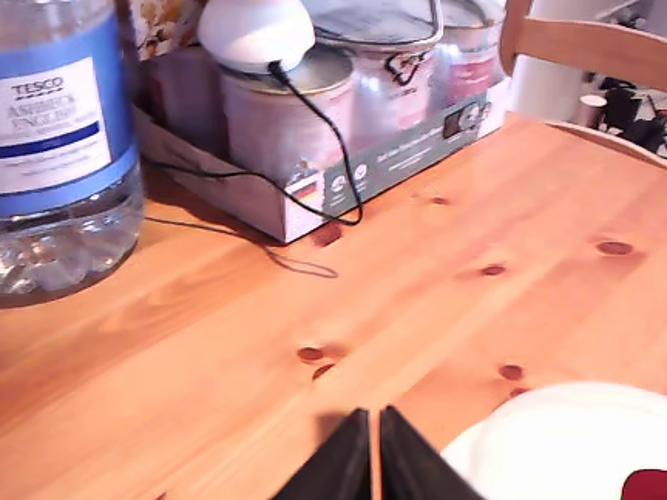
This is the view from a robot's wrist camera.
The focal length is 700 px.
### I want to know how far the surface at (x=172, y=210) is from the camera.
58.5 cm

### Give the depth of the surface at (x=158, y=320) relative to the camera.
47.7 cm

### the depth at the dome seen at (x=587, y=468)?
37.1 cm

